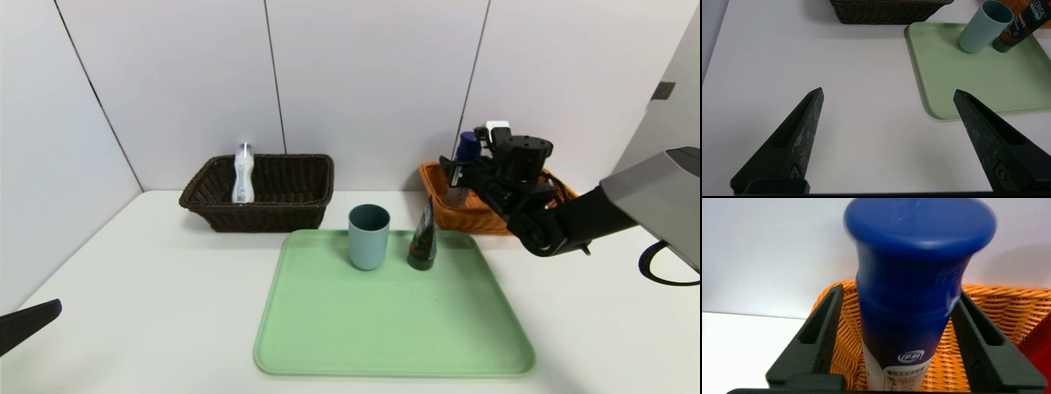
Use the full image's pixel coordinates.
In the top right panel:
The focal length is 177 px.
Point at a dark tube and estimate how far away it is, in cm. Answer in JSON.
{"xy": [1018, 27], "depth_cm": 41.4}
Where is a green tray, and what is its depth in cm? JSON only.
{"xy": [974, 81], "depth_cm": 41.2}
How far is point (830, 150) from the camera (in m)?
0.30
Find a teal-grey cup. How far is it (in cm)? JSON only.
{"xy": [982, 27], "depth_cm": 37.8}
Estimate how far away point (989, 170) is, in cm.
8.7
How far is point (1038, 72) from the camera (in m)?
0.46
